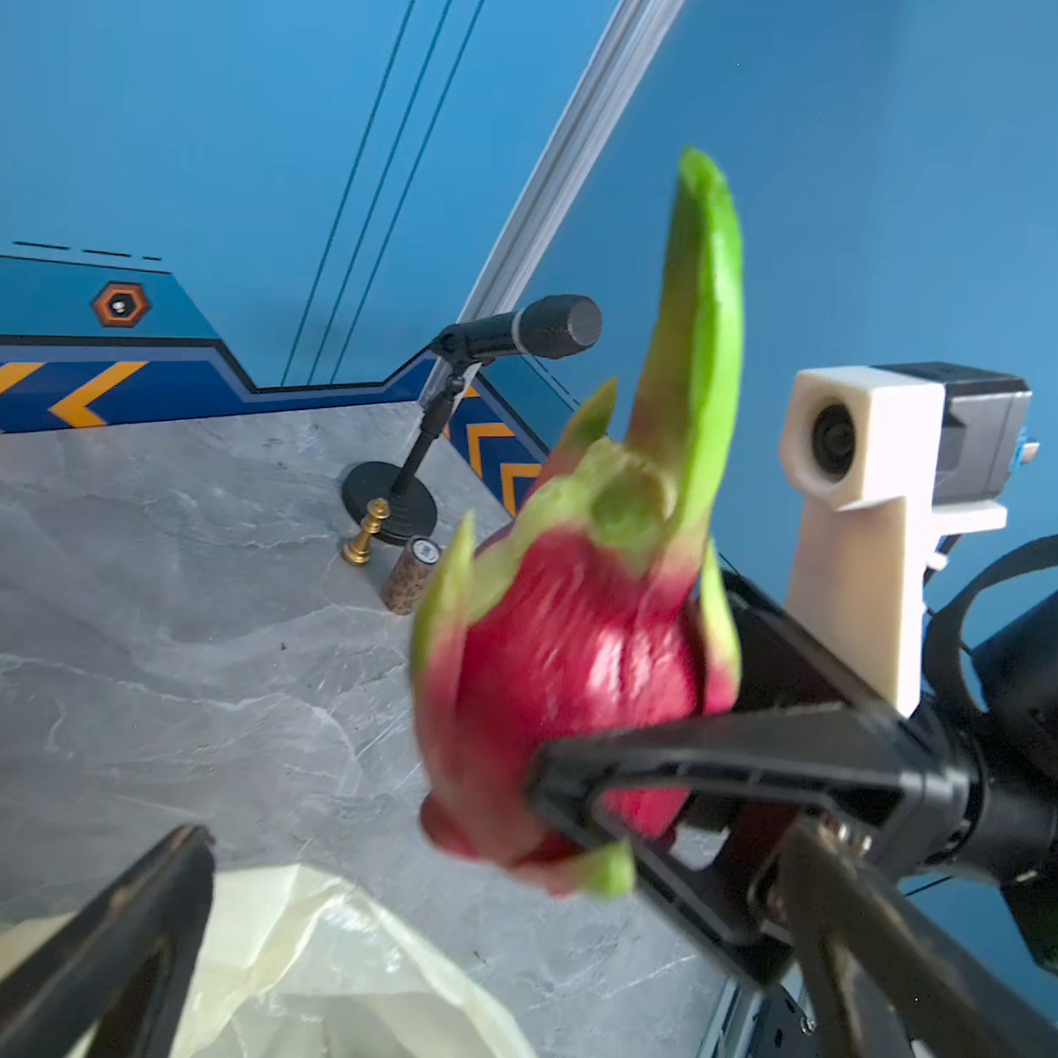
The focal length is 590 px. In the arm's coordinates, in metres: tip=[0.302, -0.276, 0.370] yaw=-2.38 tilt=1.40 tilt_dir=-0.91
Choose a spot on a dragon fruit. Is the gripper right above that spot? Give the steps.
Dragon fruit: at (569, 641)
Spot straight below the gripper: below the picture
Gap right in the picture ≈ 0.014 m
Gap up in the picture ≈ 0.043 m
Picture right, in the arm's axes = (cos(yaw), sin(yaw)) = (cos(-2.38), sin(-2.38)) = (-0.724, -0.690)
Picture up, in the arm's axes = (-sin(yaw), cos(yaw)) = (0.690, -0.724)
Move = gap right * picture right + gap up * picture up = 0.014 * (-0.724, -0.690) + 0.043 * (0.690, -0.724) = (0.020, -0.041) m
Target = tip + move = (0.302, -0.276) + (0.020, -0.041) = (0.322, -0.317) m
Distance to move = sqrt(0.020^2 + (-0.041)^2) = 0.046 m
Lined up (within 0.02 m)? 0.046 >= 0.02, so no
